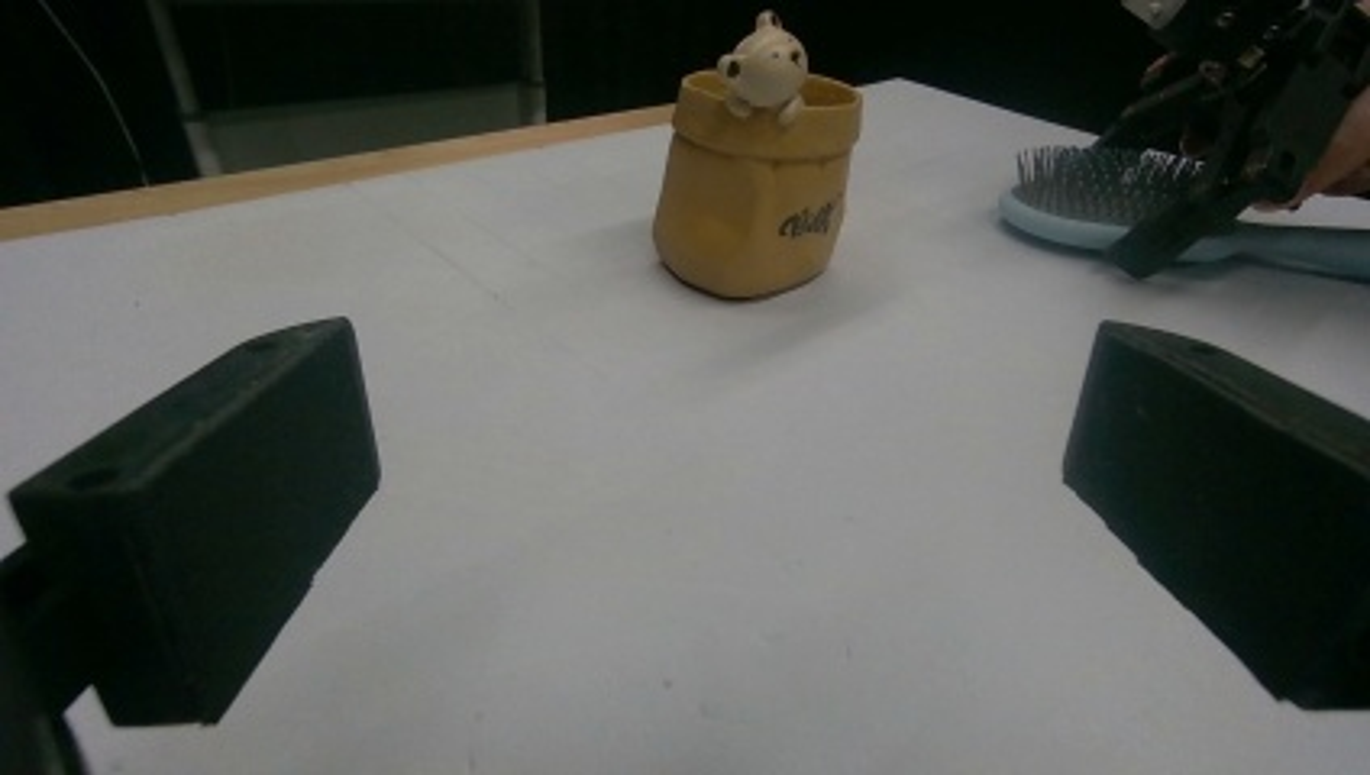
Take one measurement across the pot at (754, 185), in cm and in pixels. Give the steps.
Actual size ≈ 7.6 cm
Edge pixels: (667, 168), (845, 200)
Apparent size = √((845 − 667)² + (200 − 168)²) = 181 px
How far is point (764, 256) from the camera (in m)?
0.282
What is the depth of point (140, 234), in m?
0.304
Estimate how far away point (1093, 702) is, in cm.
15.7
